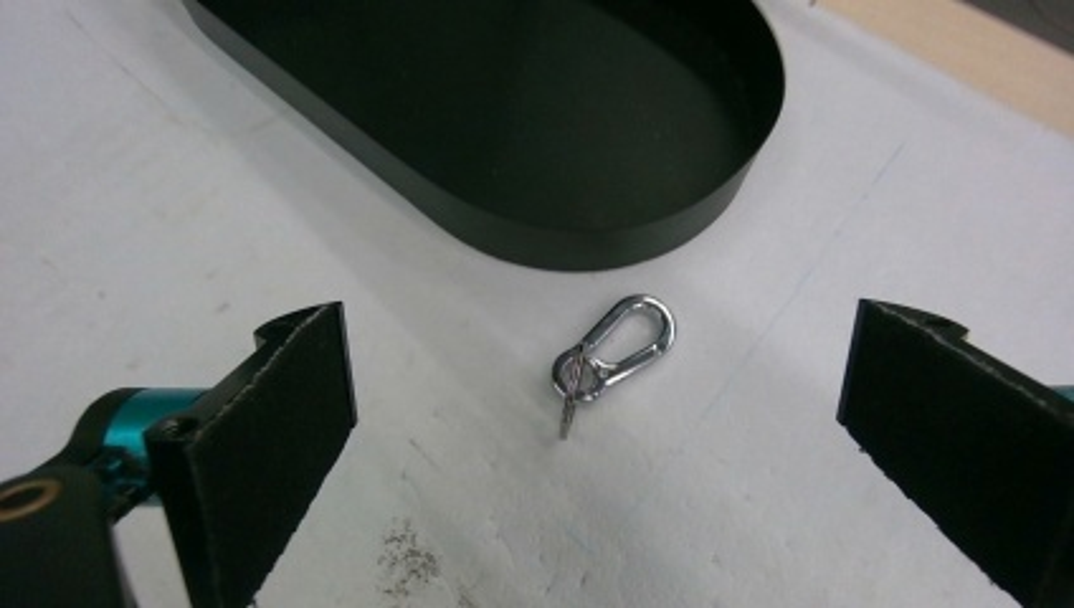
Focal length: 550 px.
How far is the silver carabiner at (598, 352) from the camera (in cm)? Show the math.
Physical span ≈ 1.8 cm
Edge pixels: (585, 336), (621, 379)
Apparent span = √((621 − 585)² + (379 − 336)²) = 56 px
Distance = focal length × physical span ÷ apparent span = 550 × 1.8 ÷ 56 = 17.7 cm
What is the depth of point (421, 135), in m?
0.223
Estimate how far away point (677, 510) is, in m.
0.164
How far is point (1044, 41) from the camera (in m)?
0.279
